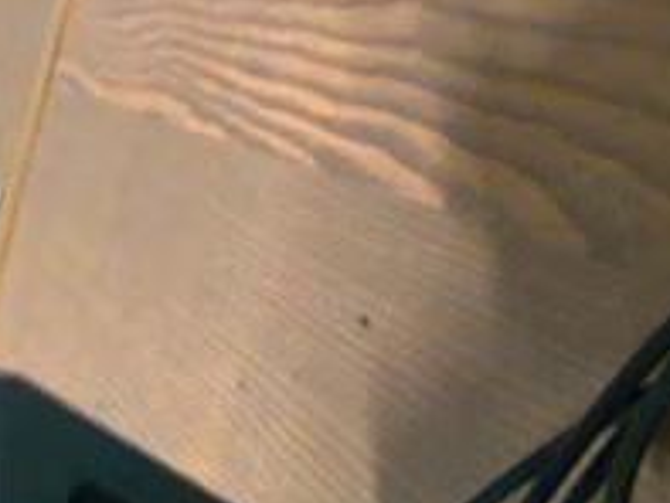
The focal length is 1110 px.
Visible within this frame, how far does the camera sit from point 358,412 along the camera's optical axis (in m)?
0.307

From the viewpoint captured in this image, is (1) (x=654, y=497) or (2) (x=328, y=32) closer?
(1) (x=654, y=497)

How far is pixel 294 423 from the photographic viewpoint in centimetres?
33.7

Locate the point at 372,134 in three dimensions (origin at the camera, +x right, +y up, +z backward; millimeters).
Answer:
(12, 34, -336)

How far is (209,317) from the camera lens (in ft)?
1.357

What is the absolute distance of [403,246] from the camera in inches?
12.11

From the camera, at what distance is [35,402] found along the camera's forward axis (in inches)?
5.89

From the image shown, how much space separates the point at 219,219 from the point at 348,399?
0.436 feet

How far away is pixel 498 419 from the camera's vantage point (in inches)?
9.98

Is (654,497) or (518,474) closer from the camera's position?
(654,497)

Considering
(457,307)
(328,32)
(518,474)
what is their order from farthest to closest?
1. (328,32)
2. (457,307)
3. (518,474)

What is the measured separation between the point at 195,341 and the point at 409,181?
14.0cm

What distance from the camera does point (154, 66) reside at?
21.04 inches

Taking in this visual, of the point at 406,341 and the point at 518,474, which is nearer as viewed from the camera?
the point at 518,474

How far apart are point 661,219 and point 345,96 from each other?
154 mm

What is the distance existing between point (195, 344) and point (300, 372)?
0.281 ft

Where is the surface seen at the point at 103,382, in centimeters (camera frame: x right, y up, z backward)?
(-10.2, -5.9, -49.7)

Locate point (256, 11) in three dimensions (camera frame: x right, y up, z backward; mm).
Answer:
(-29, 91, -439)

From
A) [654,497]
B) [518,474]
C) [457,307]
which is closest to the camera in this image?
[654,497]

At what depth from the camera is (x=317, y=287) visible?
0.344 metres

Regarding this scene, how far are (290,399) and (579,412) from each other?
0.131 m

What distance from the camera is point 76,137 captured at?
2.060 ft

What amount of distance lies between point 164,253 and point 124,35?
0.163 metres
